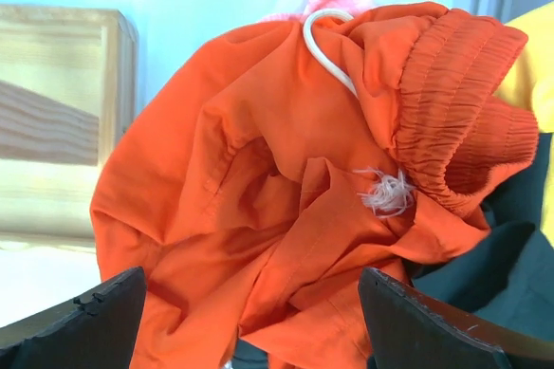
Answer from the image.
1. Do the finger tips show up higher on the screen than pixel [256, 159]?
no
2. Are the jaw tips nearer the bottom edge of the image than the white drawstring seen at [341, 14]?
yes
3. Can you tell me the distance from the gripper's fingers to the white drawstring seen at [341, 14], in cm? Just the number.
20.9
